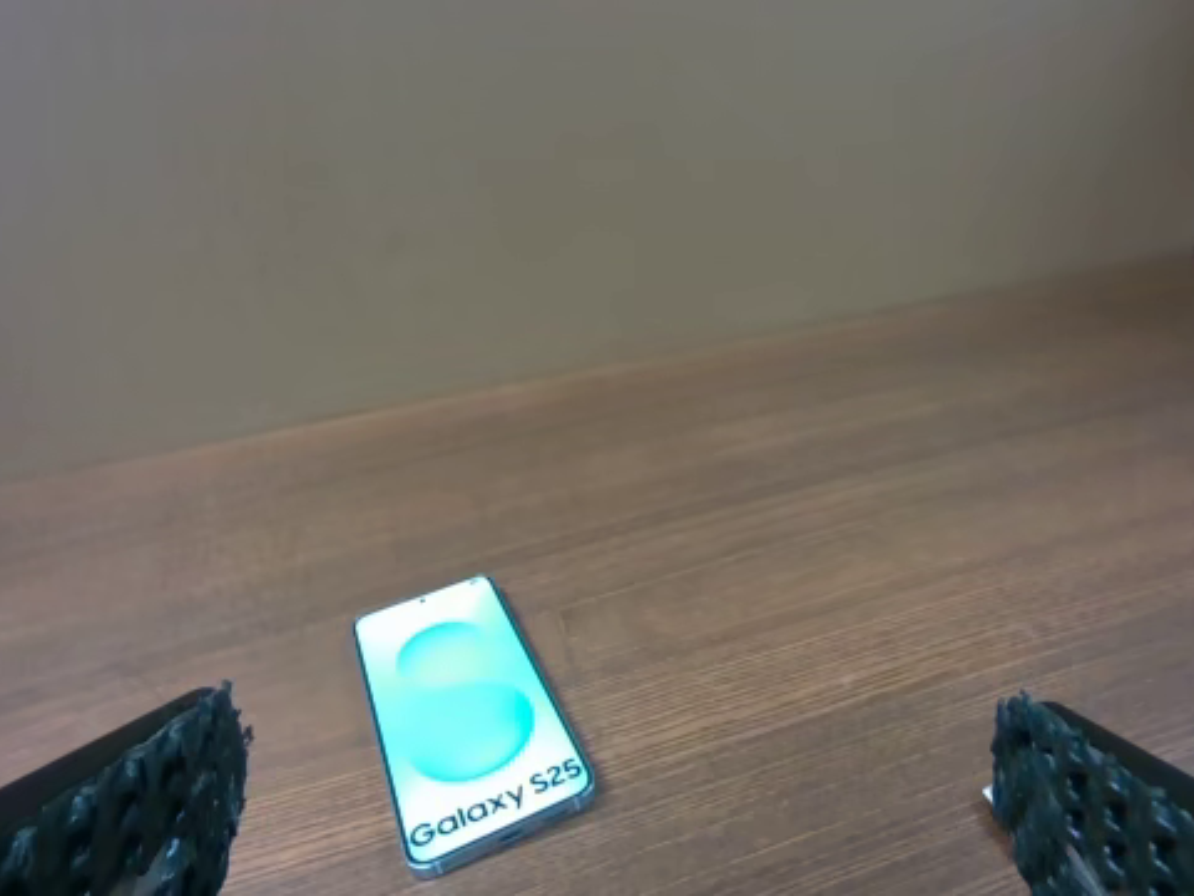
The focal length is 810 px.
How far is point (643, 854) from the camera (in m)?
0.27
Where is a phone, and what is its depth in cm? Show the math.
Pixel: (488, 767)
Opposite edges: (380, 755), (543, 680)
Span in the image = √((543 − 380)² + (755 − 680)²) = 179 px
True span ≈ 6.9 cm
Distance = focal length × true span ÷ span in the image = 810 × 6.9 ÷ 179 = 31.2 cm
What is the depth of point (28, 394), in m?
0.54
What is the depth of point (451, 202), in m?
0.56
